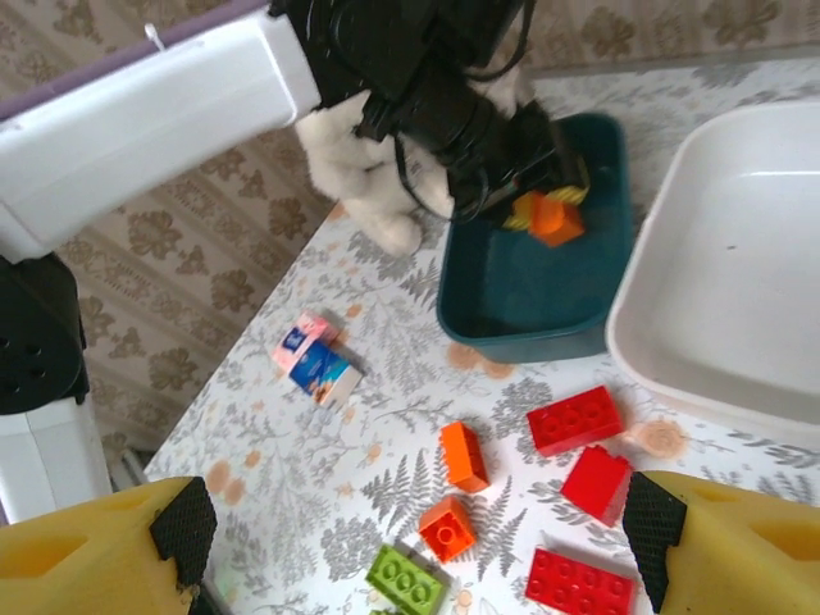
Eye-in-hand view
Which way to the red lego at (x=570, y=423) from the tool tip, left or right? right
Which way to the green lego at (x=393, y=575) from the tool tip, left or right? left
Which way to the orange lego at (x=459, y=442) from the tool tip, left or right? right
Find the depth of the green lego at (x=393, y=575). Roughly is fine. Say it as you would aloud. three hundred eighty-six millimetres
